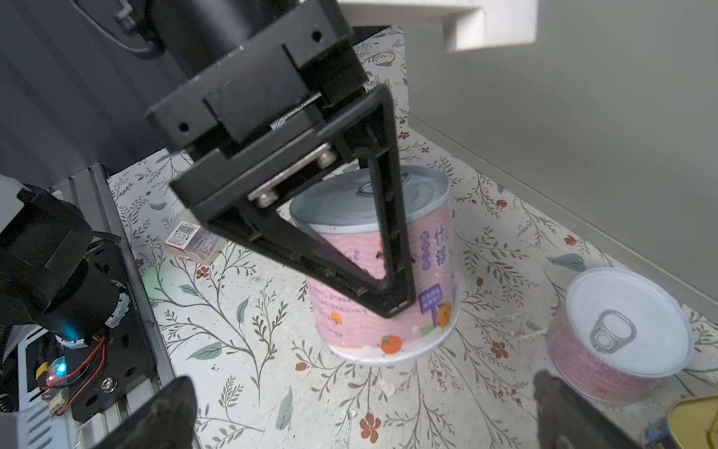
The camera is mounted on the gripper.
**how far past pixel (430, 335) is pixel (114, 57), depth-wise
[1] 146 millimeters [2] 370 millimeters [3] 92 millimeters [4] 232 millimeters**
[2] 370 millimeters

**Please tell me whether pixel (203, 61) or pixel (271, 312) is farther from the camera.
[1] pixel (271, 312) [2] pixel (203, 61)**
[1] pixel (271, 312)

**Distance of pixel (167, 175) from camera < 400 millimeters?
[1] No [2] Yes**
[1] No

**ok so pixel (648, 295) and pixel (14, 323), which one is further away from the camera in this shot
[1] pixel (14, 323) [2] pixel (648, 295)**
[1] pixel (14, 323)

